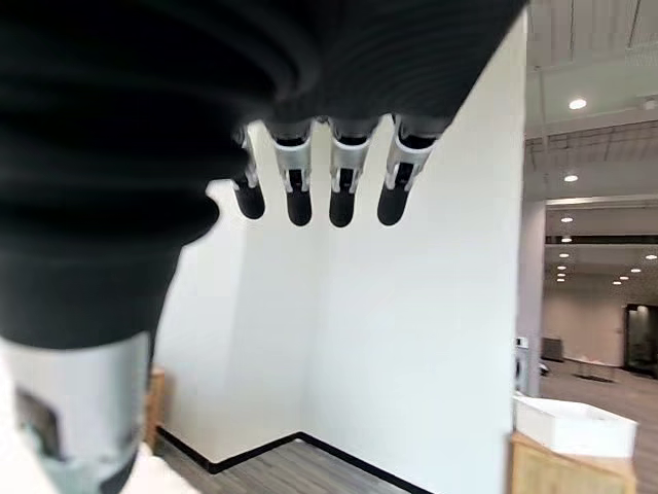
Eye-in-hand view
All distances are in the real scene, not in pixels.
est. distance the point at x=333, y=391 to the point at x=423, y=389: 60 centimeters
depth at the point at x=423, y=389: 160 centimeters
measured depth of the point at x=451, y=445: 147 centimeters
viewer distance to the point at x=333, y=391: 200 centimeters
